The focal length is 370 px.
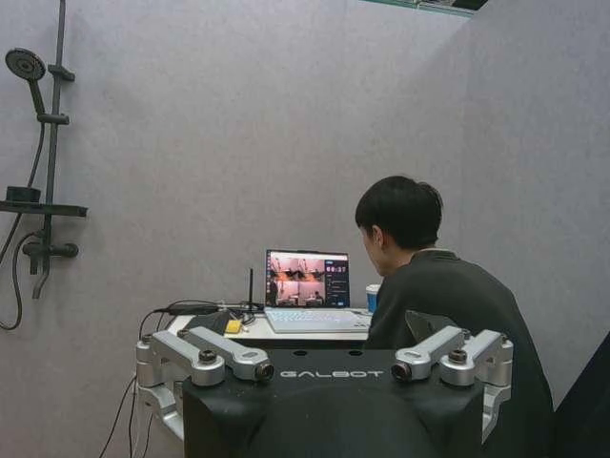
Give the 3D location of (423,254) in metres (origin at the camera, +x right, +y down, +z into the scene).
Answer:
(0.273, 0.051, 0.831)

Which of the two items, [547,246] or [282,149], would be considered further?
[282,149]

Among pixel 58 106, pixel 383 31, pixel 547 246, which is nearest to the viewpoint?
pixel 547 246

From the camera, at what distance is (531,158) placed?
4.465 feet

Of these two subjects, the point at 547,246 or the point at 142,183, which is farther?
the point at 142,183

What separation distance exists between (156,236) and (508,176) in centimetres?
146.4

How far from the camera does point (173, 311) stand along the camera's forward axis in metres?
1.346

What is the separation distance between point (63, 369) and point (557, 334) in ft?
6.112

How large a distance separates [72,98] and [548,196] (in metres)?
1.867

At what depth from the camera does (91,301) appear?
1.542 m

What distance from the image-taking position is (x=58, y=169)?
4.992 feet

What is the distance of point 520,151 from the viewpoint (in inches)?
55.82

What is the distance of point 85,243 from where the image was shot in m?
1.538

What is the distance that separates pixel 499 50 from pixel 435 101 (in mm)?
326

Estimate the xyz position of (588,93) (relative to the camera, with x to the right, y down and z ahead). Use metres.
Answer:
(0.894, -0.432, 1.151)

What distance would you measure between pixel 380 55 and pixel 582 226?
3.669 feet

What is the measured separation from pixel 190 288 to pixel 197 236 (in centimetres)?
22.9

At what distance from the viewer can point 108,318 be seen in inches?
61.12

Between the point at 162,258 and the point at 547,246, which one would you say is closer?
the point at 547,246

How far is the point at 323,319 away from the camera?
4.426ft

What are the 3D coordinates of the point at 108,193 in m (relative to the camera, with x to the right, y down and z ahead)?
(-0.809, -0.161, 1.551)

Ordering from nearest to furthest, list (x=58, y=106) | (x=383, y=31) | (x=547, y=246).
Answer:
(x=547, y=246) < (x=58, y=106) < (x=383, y=31)

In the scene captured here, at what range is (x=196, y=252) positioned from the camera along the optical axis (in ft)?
5.278
